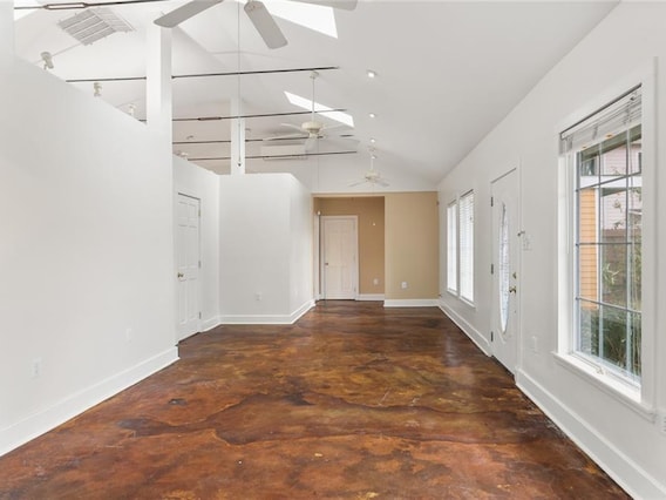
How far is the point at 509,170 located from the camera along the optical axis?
13.0 feet

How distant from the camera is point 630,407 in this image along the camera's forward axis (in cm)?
199

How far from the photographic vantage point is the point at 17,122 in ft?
8.89

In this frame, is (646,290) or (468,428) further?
(468,428)

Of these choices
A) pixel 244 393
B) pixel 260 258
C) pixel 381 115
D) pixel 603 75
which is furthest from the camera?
pixel 260 258

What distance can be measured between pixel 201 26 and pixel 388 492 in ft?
17.0

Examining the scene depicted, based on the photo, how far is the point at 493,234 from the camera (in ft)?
15.1

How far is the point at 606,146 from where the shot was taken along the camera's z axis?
240 centimetres

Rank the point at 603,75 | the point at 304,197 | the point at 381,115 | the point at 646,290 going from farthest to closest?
the point at 304,197 > the point at 381,115 > the point at 603,75 > the point at 646,290

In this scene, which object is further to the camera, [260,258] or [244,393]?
[260,258]

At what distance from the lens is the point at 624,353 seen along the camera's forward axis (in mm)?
2240

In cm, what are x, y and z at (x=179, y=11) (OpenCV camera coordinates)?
(-105, -165, 280)

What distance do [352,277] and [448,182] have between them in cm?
392

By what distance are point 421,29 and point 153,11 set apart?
2.98 m

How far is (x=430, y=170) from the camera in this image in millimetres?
7942

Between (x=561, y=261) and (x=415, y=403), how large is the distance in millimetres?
1589

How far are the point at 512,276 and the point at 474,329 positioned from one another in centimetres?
195

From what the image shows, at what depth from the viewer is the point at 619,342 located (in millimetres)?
2298

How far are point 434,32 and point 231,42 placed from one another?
118 inches

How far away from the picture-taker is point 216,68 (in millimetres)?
6020

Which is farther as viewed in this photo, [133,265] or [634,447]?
[133,265]

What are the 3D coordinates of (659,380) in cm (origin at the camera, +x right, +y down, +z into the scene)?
(151, 61, 179)

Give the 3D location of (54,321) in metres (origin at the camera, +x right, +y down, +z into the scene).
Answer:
(-2.03, 0.52, 2.99)
